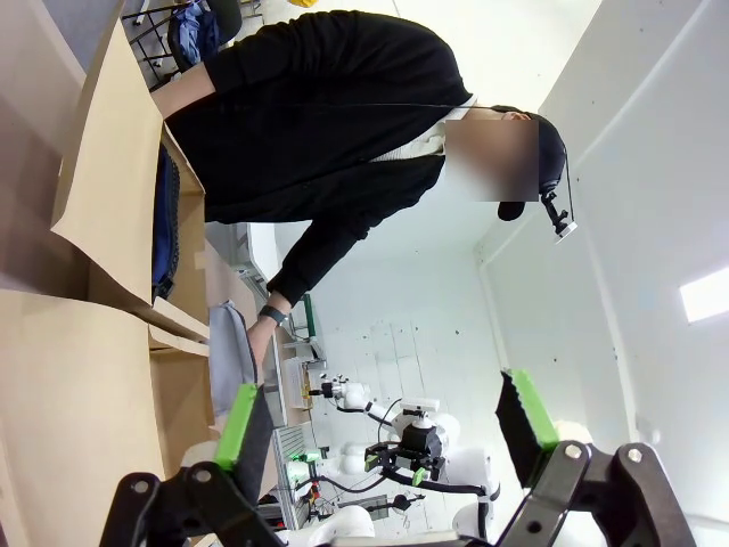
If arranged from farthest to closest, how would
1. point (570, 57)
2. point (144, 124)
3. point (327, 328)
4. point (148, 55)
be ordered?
point (327, 328) > point (570, 57) > point (148, 55) > point (144, 124)

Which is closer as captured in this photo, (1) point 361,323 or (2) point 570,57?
(2) point 570,57

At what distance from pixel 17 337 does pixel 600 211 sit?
9.561 ft

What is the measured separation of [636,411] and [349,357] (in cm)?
252.1

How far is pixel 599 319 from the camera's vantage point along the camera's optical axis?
98.24 inches

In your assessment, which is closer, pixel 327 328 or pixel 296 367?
pixel 296 367

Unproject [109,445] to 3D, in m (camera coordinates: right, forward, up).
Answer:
(-0.191, 0.252, -0.124)

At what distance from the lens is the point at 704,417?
5.021 feet

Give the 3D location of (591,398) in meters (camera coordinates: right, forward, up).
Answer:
(1.617, 2.552, -0.843)

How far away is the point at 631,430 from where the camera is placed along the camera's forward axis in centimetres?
209.9

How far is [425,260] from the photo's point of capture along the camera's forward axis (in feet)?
13.746

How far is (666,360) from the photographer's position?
6.105ft

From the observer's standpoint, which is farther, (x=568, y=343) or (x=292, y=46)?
(x=568, y=343)

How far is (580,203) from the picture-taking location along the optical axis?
8.606ft

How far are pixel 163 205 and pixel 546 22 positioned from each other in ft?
9.253

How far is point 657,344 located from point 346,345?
8.776ft

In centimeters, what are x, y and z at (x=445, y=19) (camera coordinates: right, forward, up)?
(52.3, 225.5, 166.6)

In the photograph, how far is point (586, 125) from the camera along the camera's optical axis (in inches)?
96.59

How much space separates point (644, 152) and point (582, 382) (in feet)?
5.430

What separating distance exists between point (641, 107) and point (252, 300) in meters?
2.352

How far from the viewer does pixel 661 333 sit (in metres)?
1.917

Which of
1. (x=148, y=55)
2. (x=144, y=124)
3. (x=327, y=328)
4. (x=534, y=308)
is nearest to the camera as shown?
(x=144, y=124)

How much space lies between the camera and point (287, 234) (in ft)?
11.120
